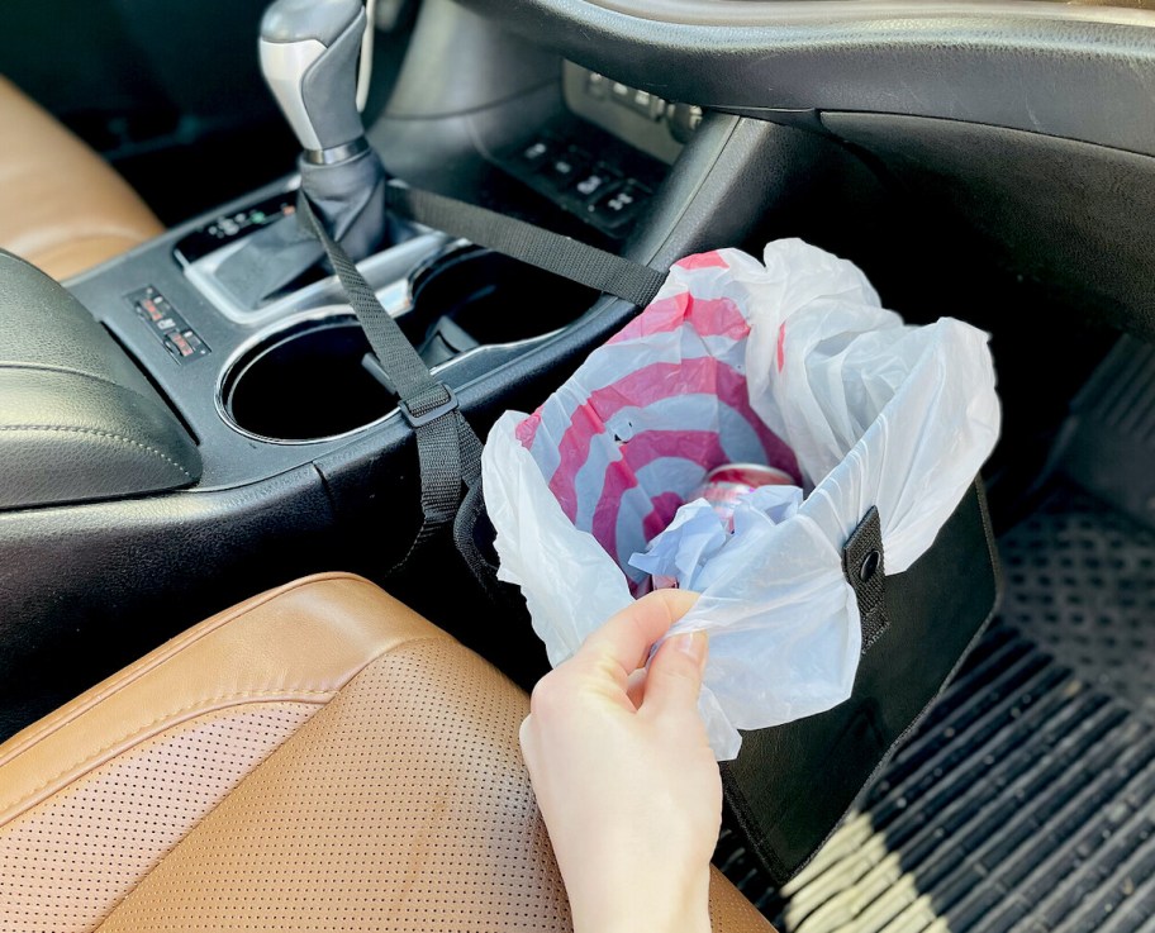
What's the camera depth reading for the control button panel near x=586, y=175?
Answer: Looking through the camera, the control button panel near x=586, y=175 is about 96.8 cm away.
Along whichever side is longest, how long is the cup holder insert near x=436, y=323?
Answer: A ruler laid along the cup holder insert near x=436, y=323 would read about 22.3 cm.
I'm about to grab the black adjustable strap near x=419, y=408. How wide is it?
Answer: The breadth of the black adjustable strap near x=419, y=408 is about 2.7 cm.
